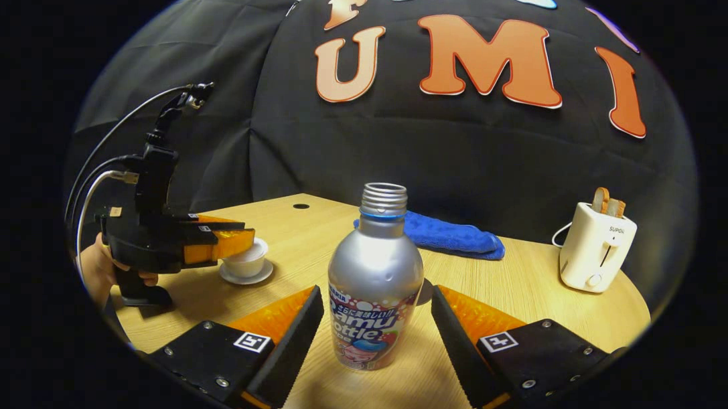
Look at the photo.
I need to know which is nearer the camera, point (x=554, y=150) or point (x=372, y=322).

point (x=372, y=322)

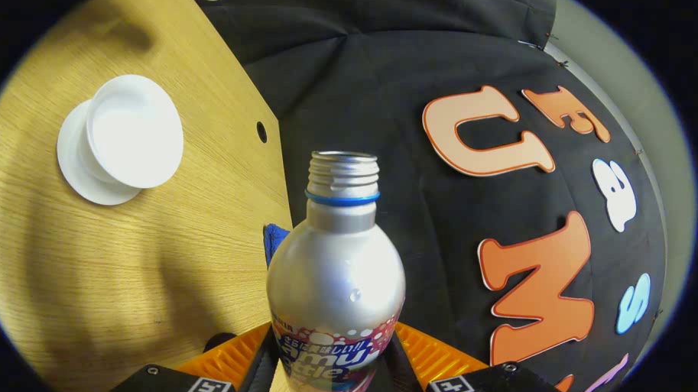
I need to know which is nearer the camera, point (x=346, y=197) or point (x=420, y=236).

point (x=346, y=197)

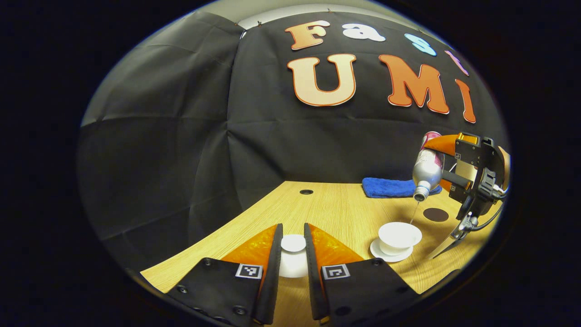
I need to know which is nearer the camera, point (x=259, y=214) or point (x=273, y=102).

point (x=259, y=214)

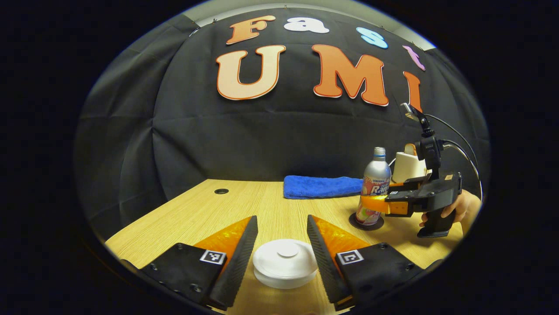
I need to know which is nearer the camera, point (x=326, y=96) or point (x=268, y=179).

point (x=326, y=96)

